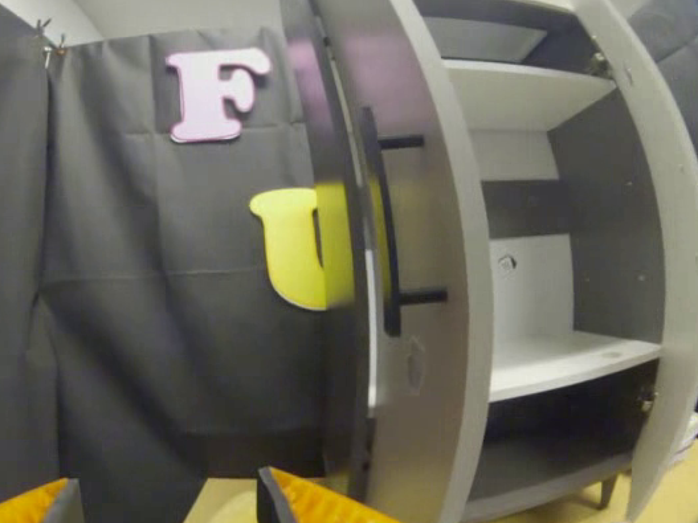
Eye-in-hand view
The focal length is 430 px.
[request] how far away is the surface at (356,344) from the surface at (93,266)
Options: 1138 mm | 470 mm | 1772 mm | 731 mm
[reply] 731 mm
[request] Figure out the depth difference between the surface at (205,375) and the closer surface at (356,344)
Options: 456 mm | 652 mm
[reply] 456 mm
[request] camera distance: the surface at (84,178) less than the surface at (359,334)?
Options: Yes | No
[reply] No
